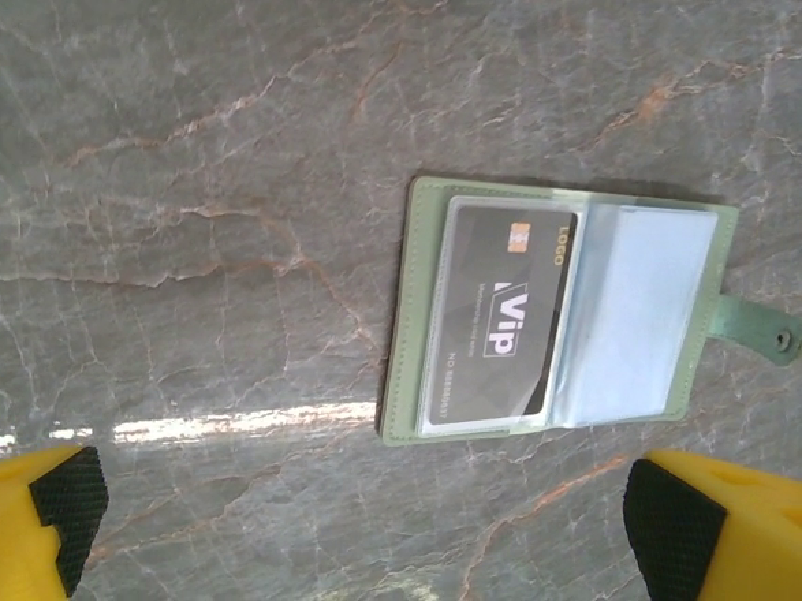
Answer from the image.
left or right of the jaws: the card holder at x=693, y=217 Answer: right
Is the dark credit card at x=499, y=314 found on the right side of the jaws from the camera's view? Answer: Yes
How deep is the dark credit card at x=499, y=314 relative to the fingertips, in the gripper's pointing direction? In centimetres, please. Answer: 11.1
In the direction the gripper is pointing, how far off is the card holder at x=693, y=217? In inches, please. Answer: 5.5
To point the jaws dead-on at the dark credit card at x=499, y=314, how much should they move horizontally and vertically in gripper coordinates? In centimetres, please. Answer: 5.1 right, 3.2 down
